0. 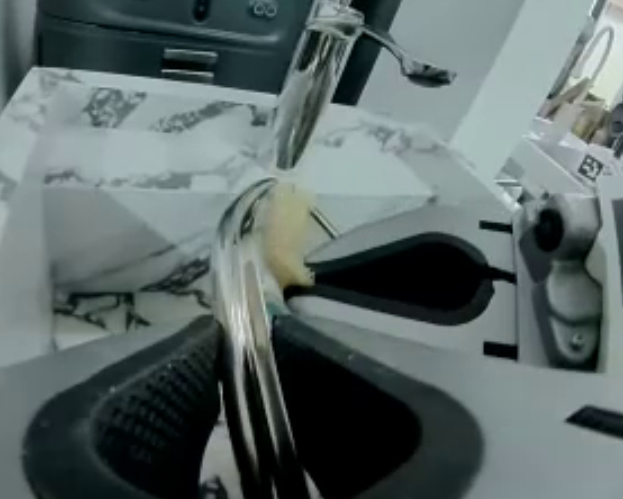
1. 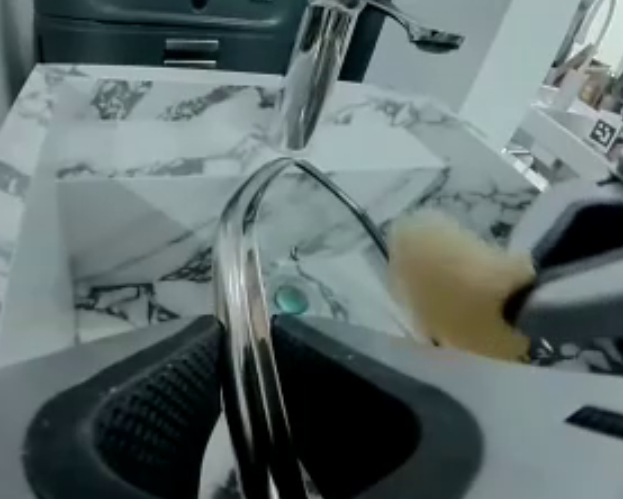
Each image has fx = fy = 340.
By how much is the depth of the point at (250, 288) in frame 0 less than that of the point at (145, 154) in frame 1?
11.1 cm

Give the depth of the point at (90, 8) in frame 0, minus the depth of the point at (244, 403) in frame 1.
26.3 cm

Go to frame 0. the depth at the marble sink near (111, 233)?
23.6 cm

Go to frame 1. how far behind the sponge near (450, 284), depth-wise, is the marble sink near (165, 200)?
9.9 cm

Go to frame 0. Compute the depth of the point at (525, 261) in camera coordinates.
15.4 cm

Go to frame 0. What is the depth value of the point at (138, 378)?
7.1 cm

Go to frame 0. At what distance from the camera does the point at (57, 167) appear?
19.3 cm

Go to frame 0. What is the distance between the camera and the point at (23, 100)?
16.4 cm

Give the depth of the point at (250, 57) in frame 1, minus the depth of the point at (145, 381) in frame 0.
50.6 cm

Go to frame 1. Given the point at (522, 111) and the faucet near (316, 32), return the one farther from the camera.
the point at (522, 111)

